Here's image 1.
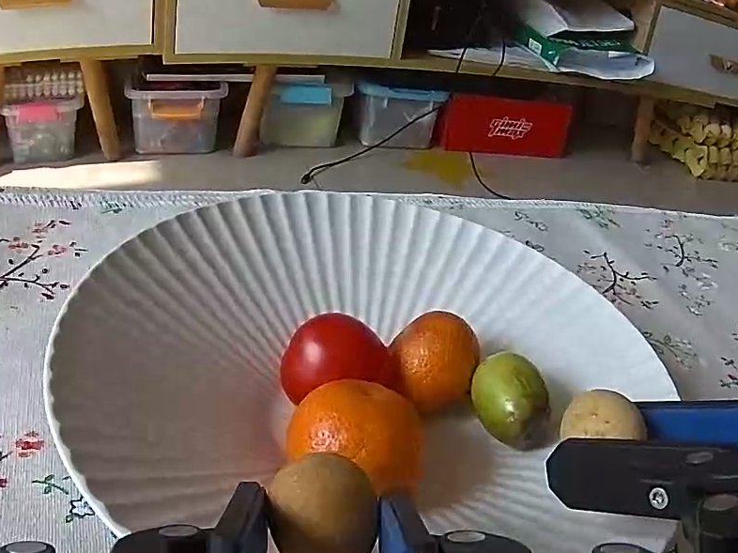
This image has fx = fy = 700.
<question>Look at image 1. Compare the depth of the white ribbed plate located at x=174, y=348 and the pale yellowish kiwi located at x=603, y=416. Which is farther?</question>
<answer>the white ribbed plate</answer>
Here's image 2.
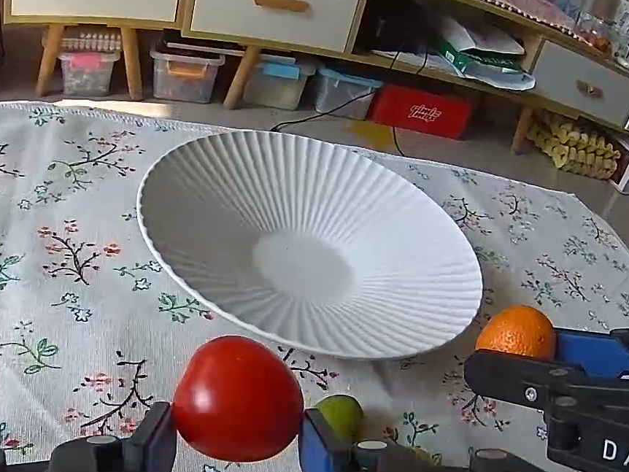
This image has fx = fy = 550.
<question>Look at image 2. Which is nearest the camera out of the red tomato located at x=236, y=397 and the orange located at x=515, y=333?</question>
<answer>the red tomato</answer>
